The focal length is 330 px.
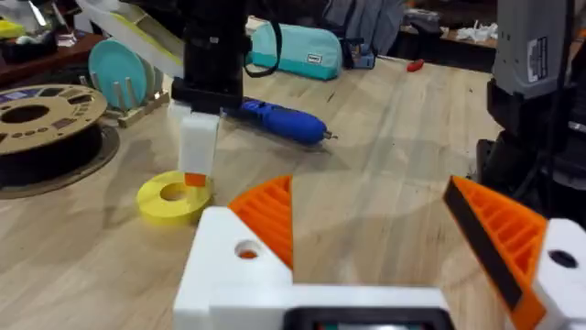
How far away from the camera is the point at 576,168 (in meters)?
0.345

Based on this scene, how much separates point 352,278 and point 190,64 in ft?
0.842

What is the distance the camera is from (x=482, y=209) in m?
0.172

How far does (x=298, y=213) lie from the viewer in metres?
0.406

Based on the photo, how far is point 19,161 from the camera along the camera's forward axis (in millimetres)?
397

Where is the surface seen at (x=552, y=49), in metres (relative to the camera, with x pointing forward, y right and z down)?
(0.321, 0.253, -0.114)

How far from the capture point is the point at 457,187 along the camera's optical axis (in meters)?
0.180

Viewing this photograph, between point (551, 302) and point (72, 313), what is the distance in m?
0.342

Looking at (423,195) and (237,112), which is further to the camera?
(237,112)

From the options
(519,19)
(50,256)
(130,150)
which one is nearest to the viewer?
(519,19)

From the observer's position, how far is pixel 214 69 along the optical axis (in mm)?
308

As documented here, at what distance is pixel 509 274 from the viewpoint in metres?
0.155

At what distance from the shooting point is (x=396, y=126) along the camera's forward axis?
0.600 meters

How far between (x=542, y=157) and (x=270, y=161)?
1.089 ft

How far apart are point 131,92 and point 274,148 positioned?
10.37 inches

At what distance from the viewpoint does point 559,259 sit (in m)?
0.159

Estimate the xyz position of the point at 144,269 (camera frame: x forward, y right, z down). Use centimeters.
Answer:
(33.2, -14.6, 10.0)

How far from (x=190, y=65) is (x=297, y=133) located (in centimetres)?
23.7

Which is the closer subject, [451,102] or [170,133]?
[170,133]

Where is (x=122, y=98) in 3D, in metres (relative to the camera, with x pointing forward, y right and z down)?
(0.560, -0.282, -0.117)

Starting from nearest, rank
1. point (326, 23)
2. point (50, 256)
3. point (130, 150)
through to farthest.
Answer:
point (50, 256) → point (130, 150) → point (326, 23)

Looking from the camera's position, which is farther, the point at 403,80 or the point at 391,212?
the point at 403,80

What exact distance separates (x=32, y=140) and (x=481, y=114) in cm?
73.0
